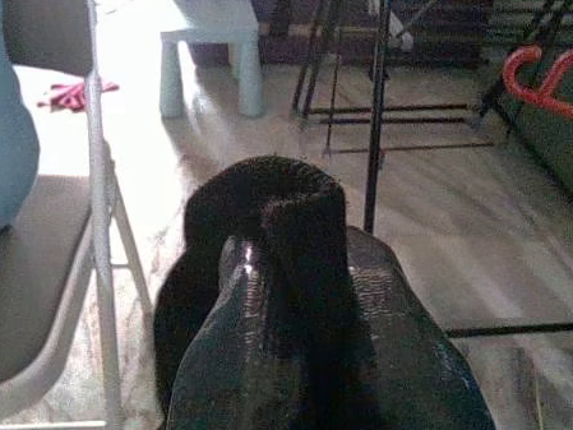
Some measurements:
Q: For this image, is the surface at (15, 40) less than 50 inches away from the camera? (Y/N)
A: Y
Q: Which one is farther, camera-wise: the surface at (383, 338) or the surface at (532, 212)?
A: the surface at (532, 212)
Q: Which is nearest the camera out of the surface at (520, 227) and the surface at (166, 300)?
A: the surface at (166, 300)
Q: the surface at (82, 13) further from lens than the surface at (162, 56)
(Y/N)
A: N
